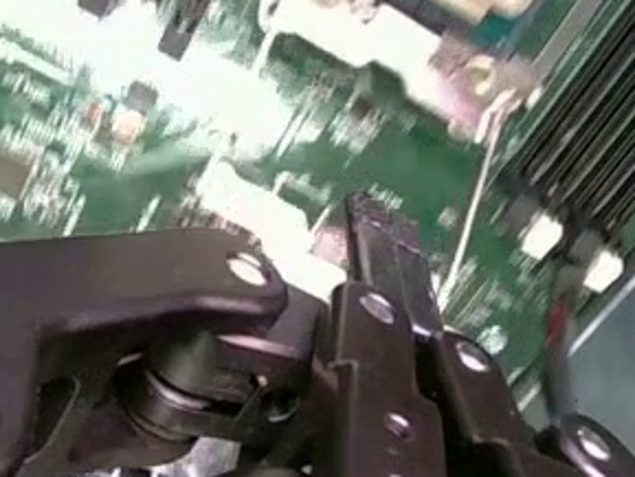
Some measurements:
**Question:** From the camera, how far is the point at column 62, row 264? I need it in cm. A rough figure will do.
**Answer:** 10

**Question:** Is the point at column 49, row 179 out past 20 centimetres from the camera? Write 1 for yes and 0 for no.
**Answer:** 1

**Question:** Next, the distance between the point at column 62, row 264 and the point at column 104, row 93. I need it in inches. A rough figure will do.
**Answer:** 6

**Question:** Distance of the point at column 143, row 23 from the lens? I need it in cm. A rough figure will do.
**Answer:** 20

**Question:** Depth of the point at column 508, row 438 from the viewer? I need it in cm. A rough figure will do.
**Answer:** 11

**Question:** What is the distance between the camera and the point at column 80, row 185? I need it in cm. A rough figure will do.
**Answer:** 24

